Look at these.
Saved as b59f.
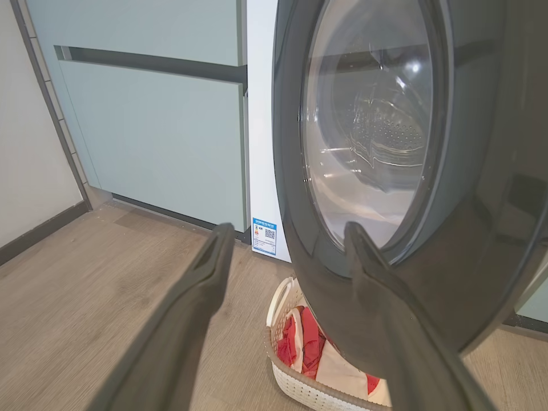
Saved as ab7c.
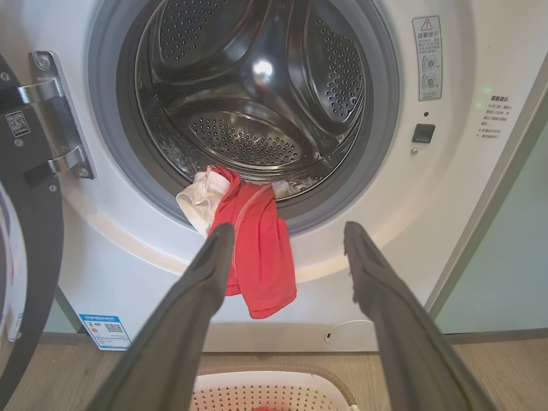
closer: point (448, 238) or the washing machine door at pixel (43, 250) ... washing machine door at pixel (43, 250)
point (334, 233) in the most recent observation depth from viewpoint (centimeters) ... 40.6
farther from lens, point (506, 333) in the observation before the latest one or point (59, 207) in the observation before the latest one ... point (59, 207) in the observation before the latest one
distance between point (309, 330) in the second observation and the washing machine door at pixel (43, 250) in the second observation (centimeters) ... 41.2
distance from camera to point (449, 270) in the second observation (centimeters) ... 43.1
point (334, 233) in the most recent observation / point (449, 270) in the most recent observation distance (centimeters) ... 20.5
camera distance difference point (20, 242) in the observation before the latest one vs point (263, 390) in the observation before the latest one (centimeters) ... 30.0
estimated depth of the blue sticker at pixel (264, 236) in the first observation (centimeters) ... 75.1
